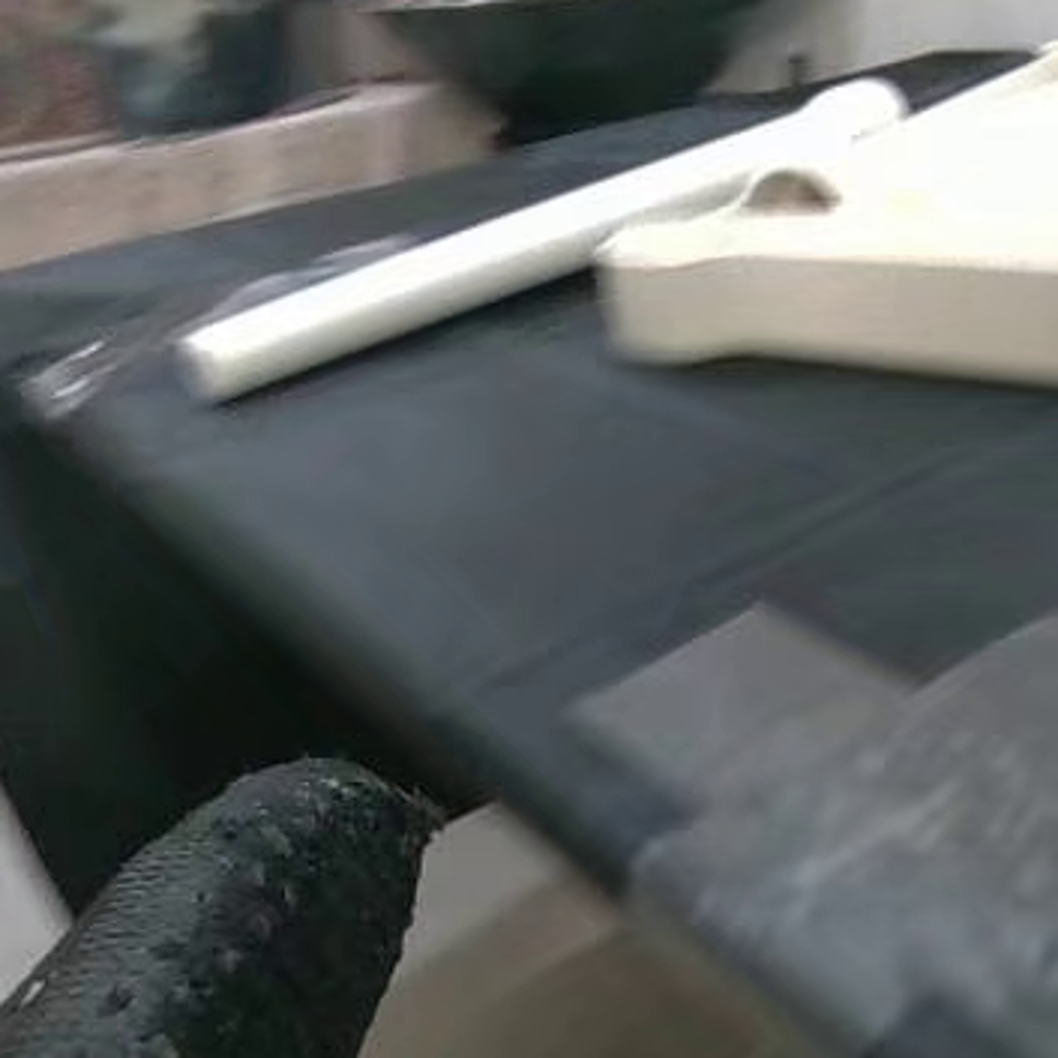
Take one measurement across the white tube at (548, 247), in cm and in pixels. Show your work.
True size ≈ 3.0 cm
Edge pixels: (533, 207), (560, 278)
Size in the image = √((560 - 533)² + (278 - 207)²) = 76 px
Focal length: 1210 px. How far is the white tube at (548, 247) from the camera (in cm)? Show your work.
Depth = focal length × true size / size in the image = 1210 × 3.0 / 76 = 47.8 cm
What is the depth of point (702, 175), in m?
0.534
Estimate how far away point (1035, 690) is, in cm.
24.4
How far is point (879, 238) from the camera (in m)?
0.402
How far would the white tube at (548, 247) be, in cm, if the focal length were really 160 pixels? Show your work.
Depth = focal length × true size / size in the image = 160 × 3.0 / 76 = 6.3 cm
